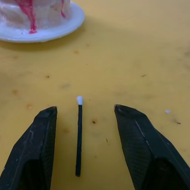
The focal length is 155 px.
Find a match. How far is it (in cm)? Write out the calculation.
Pixel: (79, 137)
Edge pixels: (79, 176), (79, 95)
Size in pixels = 176 - 95 = 81 px
Actual size: about 5.6 cm
Depth = focal length * actual size / size in pixels = 155 * 5.6 / 81 = 10.7 cm
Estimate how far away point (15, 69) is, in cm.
14.0
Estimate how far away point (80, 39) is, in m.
0.177
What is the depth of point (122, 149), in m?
0.094
